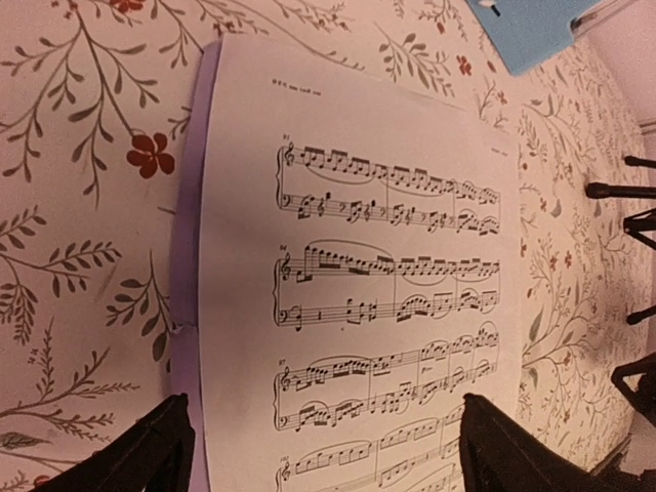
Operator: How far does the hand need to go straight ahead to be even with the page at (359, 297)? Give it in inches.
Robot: Approx. 2.7 inches.
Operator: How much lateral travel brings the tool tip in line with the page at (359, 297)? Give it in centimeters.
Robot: 1.5 centimeters to the right.
